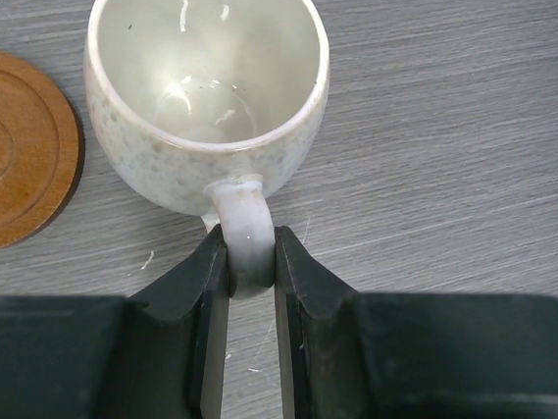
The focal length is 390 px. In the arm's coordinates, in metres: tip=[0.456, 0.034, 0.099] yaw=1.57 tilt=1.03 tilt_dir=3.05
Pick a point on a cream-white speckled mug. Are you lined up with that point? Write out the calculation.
Cream-white speckled mug: at (207, 70)
Spot straight below the gripper: (251, 234)
Offset right in the picture: about -0.019 m
Offset up in the picture: about 0.076 m
Picture right, in the arm's axes = (cos(yaw), sin(yaw)) = (cos(1.57), sin(1.57)) = (0.001, 1.000)
Picture up, in the arm's axes = (-sin(yaw), cos(yaw)) = (-1.000, 0.001)
Move = offset right * picture right + offset up * picture up = -0.019 * (0.001, 1.000) + 0.076 * (-1.000, 0.001) = (-0.076, -0.019) m
Target = tip + move = (0.456, 0.034) + (-0.076, -0.019) = (0.380, 0.015) m
Distance to move = sqrt((-0.076)^2 + (-0.019)^2) = 0.078 m
Lined up (within 0.02 m)? 0.078 >= 0.02, so no
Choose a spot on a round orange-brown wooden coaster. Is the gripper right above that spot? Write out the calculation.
Round orange-brown wooden coaster: at (15, 131)
Spot straight below the gripper: (251, 234)
Offset right in the picture: about -0.121 m
Offset up in the picture: about 0.056 m
Picture right, in the arm's axes = (cos(yaw), sin(yaw)) = (cos(1.57), sin(1.57)) = (0.001, 1.000)
Picture up, in the arm's axes = (-sin(yaw), cos(yaw)) = (-1.000, 0.001)
Move = offset right * picture right + offset up * picture up = -0.121 * (0.001, 1.000) + 0.056 * (-1.000, 0.001) = (-0.056, -0.121) m
Target = tip + move = (0.456, 0.034) + (-0.056, -0.121) = (0.400, -0.087) m
Distance to move = sqrt((-0.056)^2 + (-0.121)^2) = 0.133 m
Lined up (within 0.02 m)? 0.133 >= 0.02, so no
